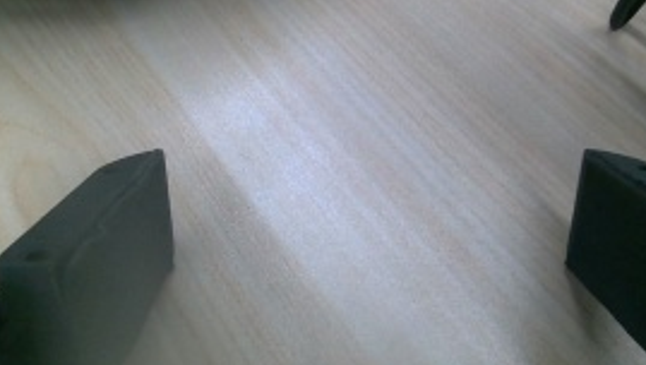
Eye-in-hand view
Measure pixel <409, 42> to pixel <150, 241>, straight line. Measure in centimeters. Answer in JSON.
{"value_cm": 7.8}

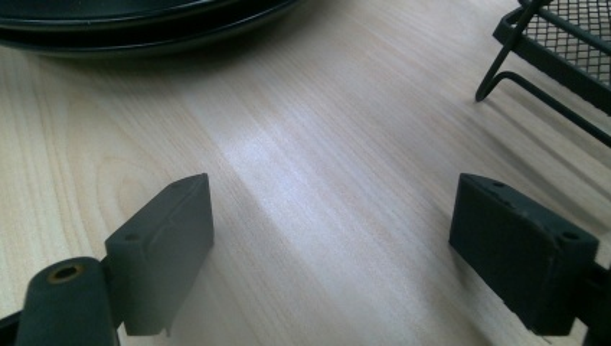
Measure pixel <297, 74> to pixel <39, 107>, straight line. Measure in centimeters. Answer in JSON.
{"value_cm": 10.9}

